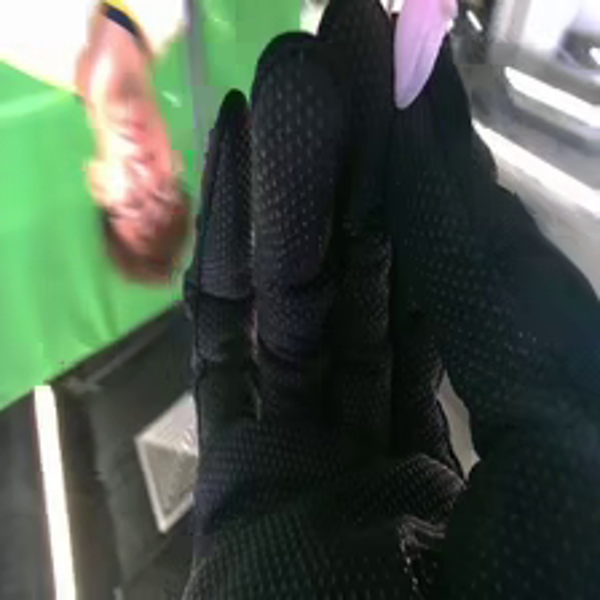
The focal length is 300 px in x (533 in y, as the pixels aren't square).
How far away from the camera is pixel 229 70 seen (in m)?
1.30
